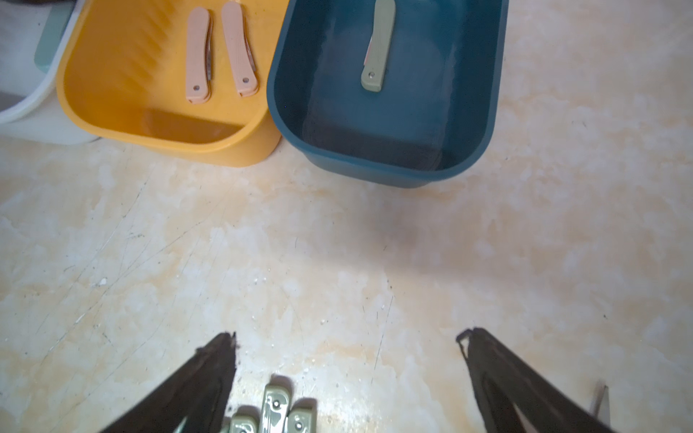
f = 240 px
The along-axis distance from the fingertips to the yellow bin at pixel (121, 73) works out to 19.6 cm.
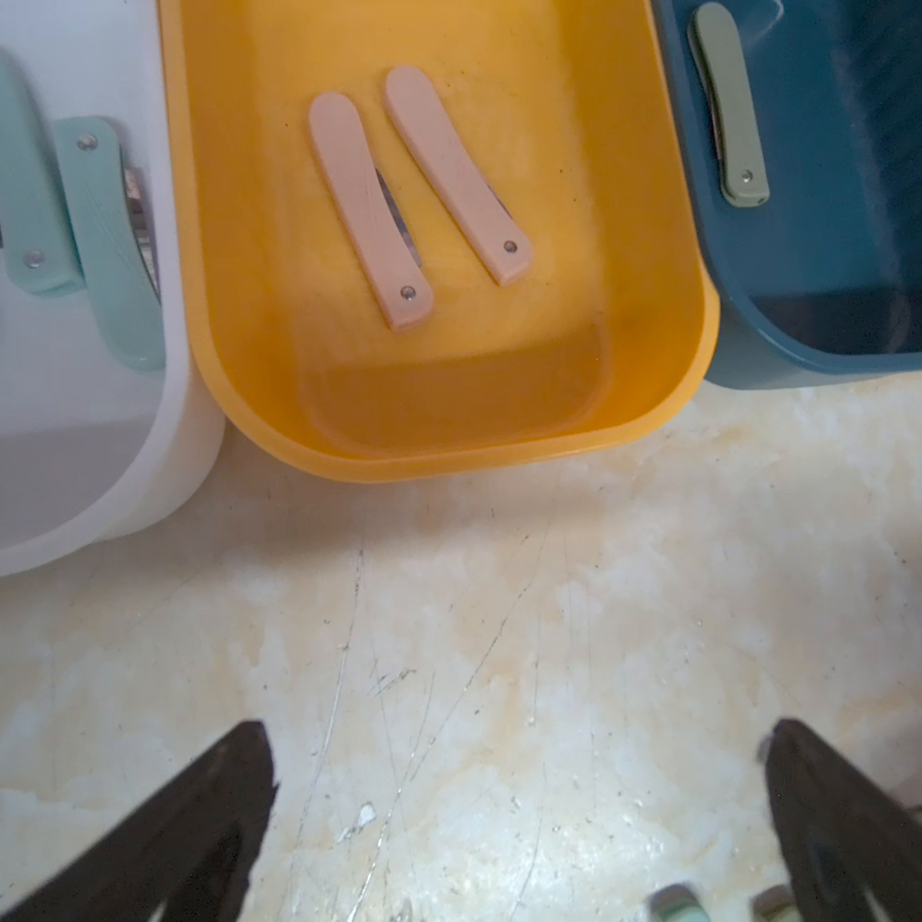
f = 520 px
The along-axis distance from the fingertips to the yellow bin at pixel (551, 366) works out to 15.5 cm.
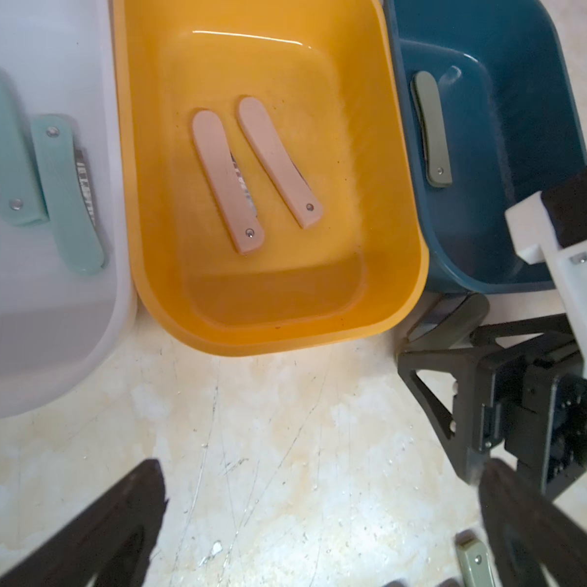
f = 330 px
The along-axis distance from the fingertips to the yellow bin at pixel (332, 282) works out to 16.0 cm.
